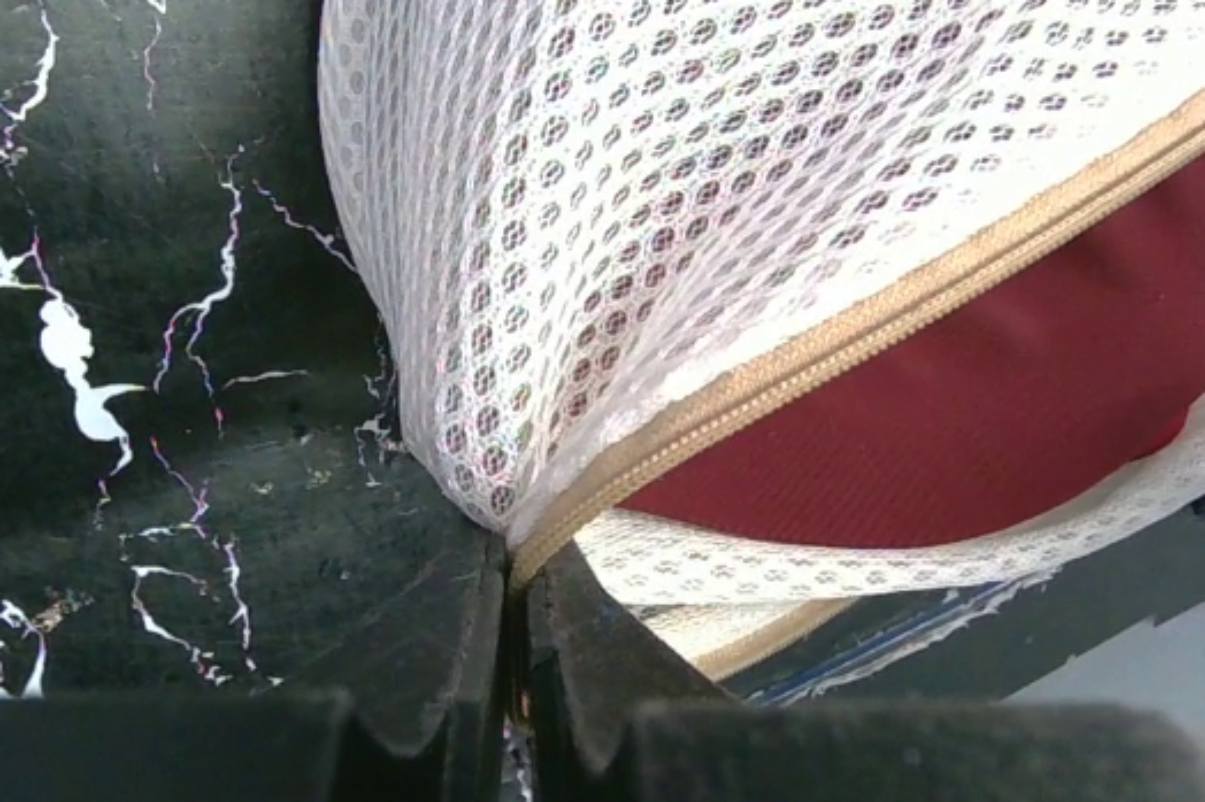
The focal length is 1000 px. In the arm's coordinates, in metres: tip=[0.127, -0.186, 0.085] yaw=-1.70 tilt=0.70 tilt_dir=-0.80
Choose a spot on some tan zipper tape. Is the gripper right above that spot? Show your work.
Tan zipper tape: at (780, 375)
Going straight down, the gripper lands at: (359, 382)
Error right in the image ≈ 0.009 m
Error up in the image ≈ 0.034 m
Image right, in the arm's axes = (cos(yaw), sin(yaw)) = (cos(-1.70), sin(-1.70)) = (-0.129, -0.992)
Image up, in the arm's axes = (-sin(yaw), cos(yaw)) = (0.992, -0.129)
Move = error right · image right + error up · image up = 0.009 · (-0.129, -0.992) + 0.034 · (0.992, -0.129) = (0.033, -0.013) m
Goal = tip + move = (0.127, -0.186) + (0.033, -0.013) = (0.160, -0.199) m
Length of the move = √(0.033² + (-0.013)²) = 0.035 m
Lined up (within 0.02 m)? 0.035 ≥ 0.02, so no
